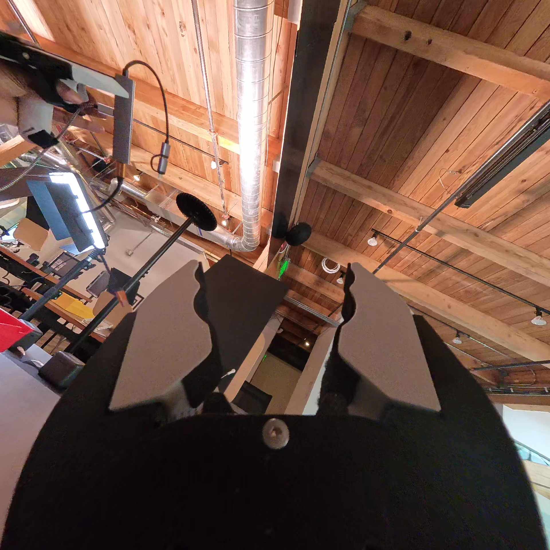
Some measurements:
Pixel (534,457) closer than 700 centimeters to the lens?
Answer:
yes
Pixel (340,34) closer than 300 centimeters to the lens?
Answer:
yes
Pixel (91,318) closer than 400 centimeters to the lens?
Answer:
yes
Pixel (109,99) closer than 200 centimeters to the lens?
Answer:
no
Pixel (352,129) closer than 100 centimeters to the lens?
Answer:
no
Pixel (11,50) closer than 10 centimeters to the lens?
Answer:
no
